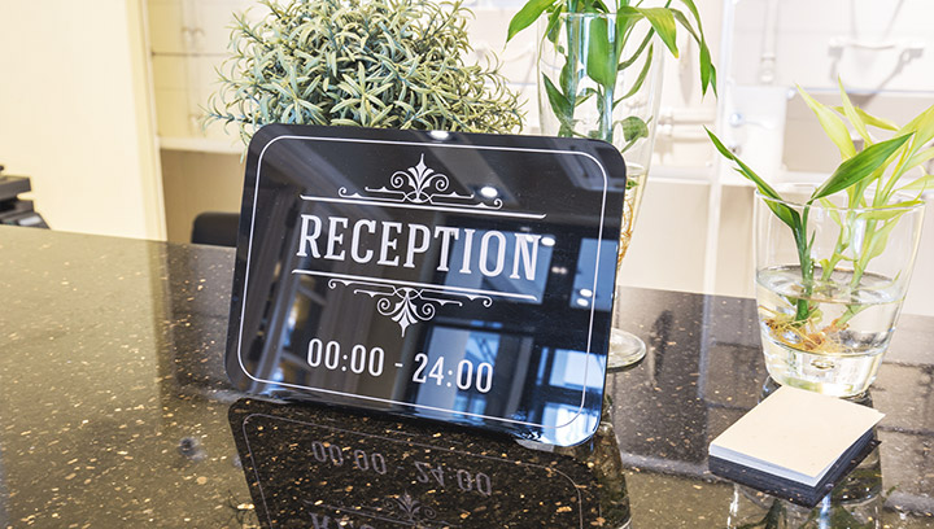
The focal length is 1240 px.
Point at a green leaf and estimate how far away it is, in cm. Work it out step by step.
Pixel: (859, 166)
Opposite edges: (811, 199), (910, 135)
Size in pixels = sqrt((910 - 811)^2 + (199 - 135)^2) = 118 px
Physical size ≈ 6.6 cm
Depth = focal length * physical size / size in pixels = 1240 * 6.6 / 118 = 69.4 cm
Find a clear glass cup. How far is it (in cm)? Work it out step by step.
Pixel: (833, 289)
Opposite edges: (810, 388), (843, 196)
Size in pixels = sqrt((843 - 810)^2 + (388 - 196)^2) = 195 px
Physical size ≈ 11.4 cm
Depth = focal length * physical size / size in pixels = 1240 * 11.4 / 195 = 72.5 cm
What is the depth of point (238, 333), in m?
0.755
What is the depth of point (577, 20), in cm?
75.0
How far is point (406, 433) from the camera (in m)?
0.707
